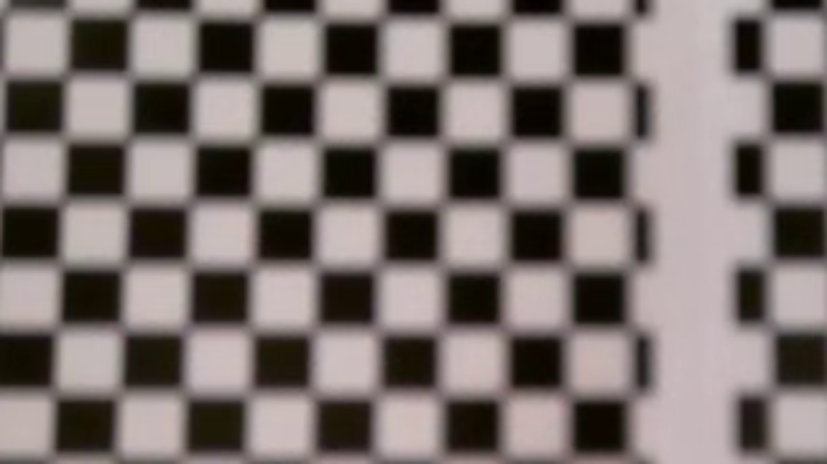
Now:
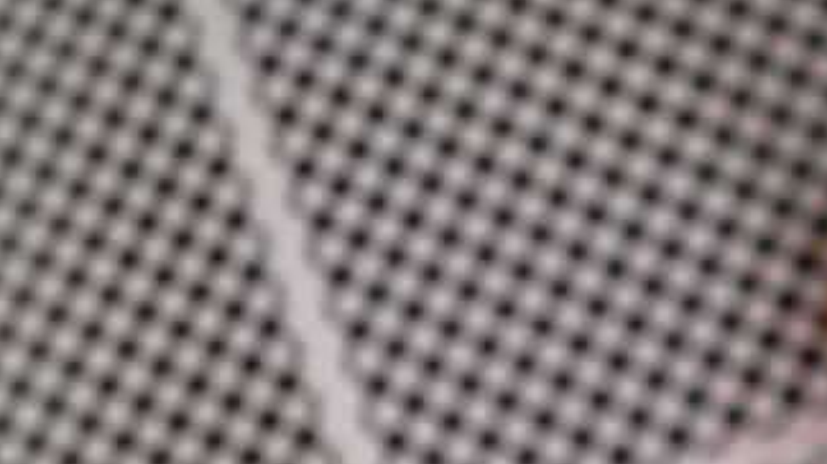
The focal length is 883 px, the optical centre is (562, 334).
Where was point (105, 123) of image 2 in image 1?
out of view
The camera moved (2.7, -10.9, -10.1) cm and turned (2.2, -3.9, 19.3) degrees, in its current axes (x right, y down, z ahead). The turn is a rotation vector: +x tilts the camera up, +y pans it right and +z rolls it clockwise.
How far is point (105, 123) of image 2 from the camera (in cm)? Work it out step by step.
Match in image 1: out of view, so can't triangulate
Depth by eye: about 21.1 cm
